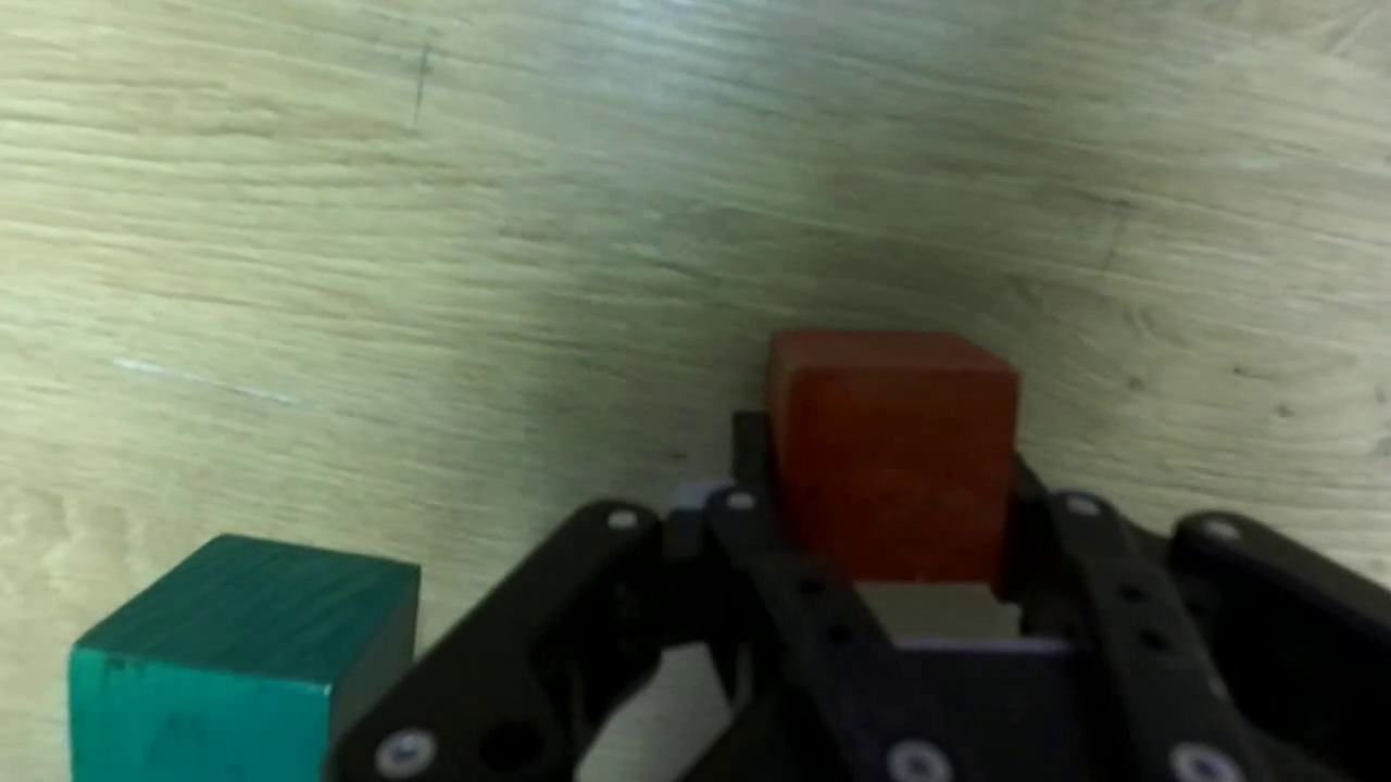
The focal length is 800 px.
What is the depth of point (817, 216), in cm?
17.7
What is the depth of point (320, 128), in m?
0.175
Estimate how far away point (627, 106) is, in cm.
17.3
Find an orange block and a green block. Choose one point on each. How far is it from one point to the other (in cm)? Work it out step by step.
Orange block: pixel (891, 400), depth ≈ 13.5 cm
Green block: pixel (248, 655), depth ≈ 15.5 cm
Gap in the image plane ≈ 13.0 cm
Depth gap = 15.5 − 13.5 = 2.0 cm
Straight-line distance = √(gap in the image plane² + depth gap²) = √(13.0² + 2.0²) = 13.2 cm
